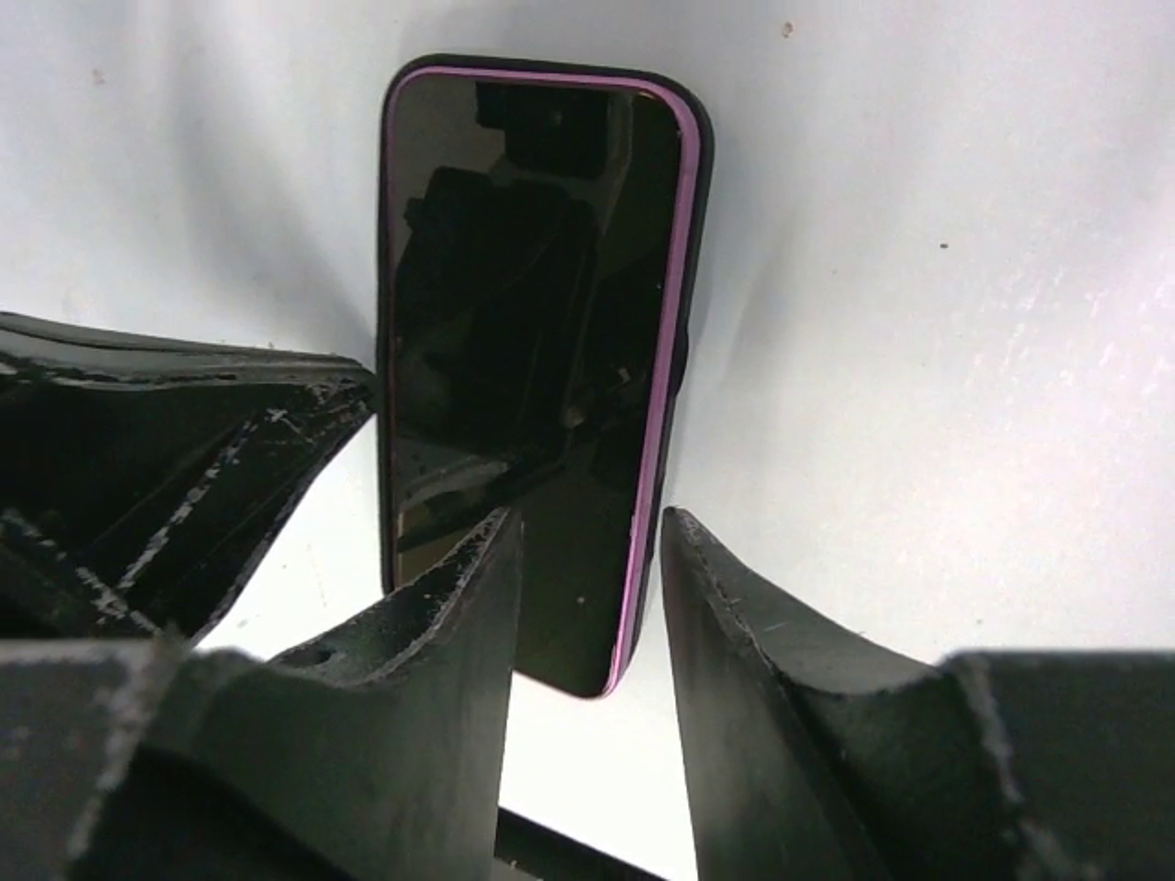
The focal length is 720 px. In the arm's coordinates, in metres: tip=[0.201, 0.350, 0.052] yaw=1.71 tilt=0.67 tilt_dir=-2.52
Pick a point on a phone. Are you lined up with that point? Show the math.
Phone: pixel (544, 188)
Where the gripper would land if lowered vertically: (611, 479)
Offset right in the picture ≈ -0.015 m
Offset up in the picture ≈ 0.064 m
Picture right, in the arm's axes = (cos(yaw), sin(yaw)) = (cos(1.71), sin(1.71)) = (-0.139, 0.990)
Picture up, in the arm's axes = (-sin(yaw), cos(yaw)) = (-0.990, -0.139)
Move = offset right * picture right + offset up * picture up = -0.015 * (-0.139, 0.990) + 0.064 * (-0.990, -0.139) = (-0.061, -0.024) m
Target = tip + move = (0.201, 0.350) + (-0.061, -0.024) = (0.140, 0.326) m
Distance to move = sqrt((-0.061)^2 + (-0.024)^2) = 0.066 m
Lined up (within 0.02 m)? 0.066 >= 0.02, so no
